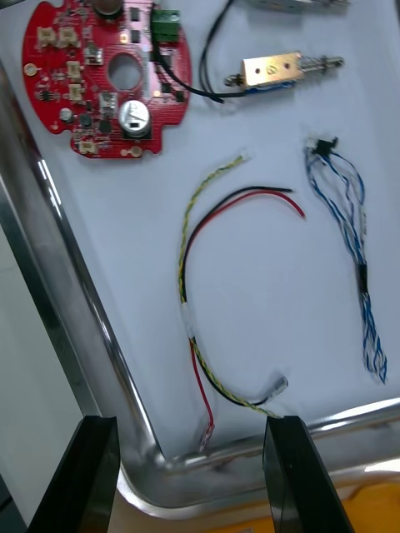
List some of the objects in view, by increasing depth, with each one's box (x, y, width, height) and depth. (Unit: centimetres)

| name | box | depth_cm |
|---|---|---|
| red circuit board | [22, 0, 169, 158] | 17.3 |
| blue white wire bundle | [305, 142, 82, 242] | 18.7 |
| silver metal tray | [0, 67, 400, 452] | 20.2 |

